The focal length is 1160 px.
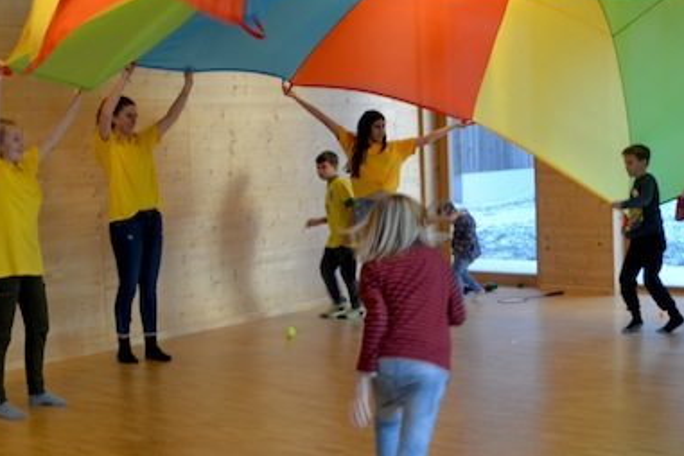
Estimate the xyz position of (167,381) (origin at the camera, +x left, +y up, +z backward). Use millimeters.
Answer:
(968, -854, -6696)

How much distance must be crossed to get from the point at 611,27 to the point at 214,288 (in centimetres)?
458

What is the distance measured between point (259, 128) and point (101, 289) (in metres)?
1.88

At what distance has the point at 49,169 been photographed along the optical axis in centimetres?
743

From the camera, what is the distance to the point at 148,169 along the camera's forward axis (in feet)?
23.6

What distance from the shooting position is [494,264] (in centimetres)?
1051

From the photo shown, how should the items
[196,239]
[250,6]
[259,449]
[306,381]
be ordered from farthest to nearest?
[196,239]
[306,381]
[259,449]
[250,6]

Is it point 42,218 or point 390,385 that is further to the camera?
point 42,218

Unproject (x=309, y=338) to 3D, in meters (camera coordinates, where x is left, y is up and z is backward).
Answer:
(0.21, -0.73, -7.85)

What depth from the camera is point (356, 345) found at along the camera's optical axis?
751cm

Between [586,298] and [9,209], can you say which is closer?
[9,209]

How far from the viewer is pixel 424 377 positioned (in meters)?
3.30

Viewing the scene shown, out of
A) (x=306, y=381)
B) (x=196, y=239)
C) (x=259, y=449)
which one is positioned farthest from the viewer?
(x=196, y=239)

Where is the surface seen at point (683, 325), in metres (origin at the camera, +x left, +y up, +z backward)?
(-2.29, -0.66, -7.70)

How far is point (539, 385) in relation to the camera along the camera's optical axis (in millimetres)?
6107

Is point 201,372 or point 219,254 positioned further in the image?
point 219,254

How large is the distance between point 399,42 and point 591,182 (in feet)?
3.45

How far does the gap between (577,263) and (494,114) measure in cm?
489

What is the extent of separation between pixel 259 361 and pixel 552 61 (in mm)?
3089

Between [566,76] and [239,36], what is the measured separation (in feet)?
4.81

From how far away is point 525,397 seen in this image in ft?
19.1

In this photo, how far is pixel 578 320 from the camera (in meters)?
8.14

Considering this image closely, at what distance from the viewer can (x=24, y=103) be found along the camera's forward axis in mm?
7266
